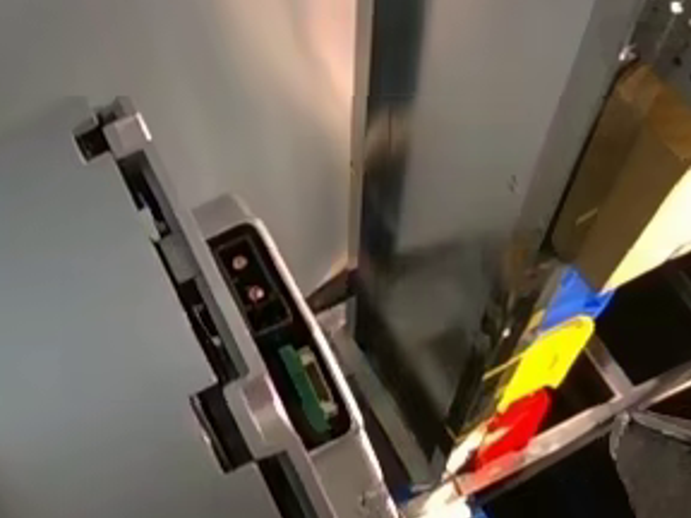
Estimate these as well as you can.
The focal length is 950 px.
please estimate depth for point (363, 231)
about 107.8 cm

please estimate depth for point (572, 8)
about 62.9 cm

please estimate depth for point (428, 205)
about 90.7 cm

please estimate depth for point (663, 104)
about 64.0 cm

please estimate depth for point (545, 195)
about 73.4 cm

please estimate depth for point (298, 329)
about 11.4 cm

